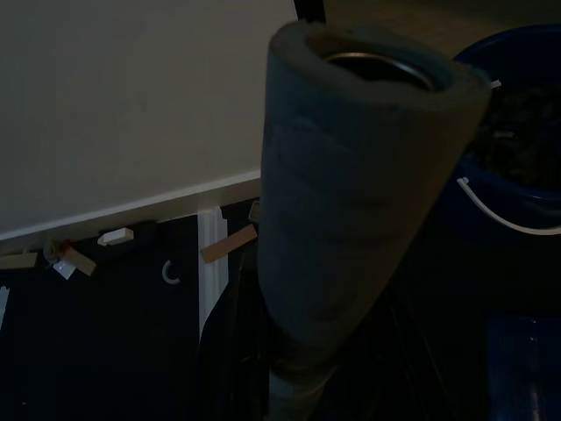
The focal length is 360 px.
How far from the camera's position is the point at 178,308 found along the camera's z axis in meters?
0.630

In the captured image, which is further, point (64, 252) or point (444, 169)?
point (64, 252)

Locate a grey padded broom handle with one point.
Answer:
(351, 202)

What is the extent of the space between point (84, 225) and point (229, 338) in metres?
0.739

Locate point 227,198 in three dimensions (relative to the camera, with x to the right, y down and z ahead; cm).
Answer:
(-10.0, -2.1, 65.5)

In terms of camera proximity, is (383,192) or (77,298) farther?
(77,298)

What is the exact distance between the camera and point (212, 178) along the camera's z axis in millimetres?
617

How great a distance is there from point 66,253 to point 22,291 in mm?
125

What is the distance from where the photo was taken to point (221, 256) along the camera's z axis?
639 millimetres

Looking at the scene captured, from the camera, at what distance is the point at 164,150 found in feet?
1.767

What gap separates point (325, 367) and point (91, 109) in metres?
0.480

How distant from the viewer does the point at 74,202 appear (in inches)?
25.23

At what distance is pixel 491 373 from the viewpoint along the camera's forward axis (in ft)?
1.600

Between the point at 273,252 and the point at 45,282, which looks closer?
the point at 273,252

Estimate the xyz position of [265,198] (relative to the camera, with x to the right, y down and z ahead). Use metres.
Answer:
(-0.003, -0.002, 0.063)

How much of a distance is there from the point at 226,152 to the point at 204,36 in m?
0.199

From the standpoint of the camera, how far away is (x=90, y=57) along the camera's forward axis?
391 millimetres

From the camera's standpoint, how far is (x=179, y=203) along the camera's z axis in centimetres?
65.6
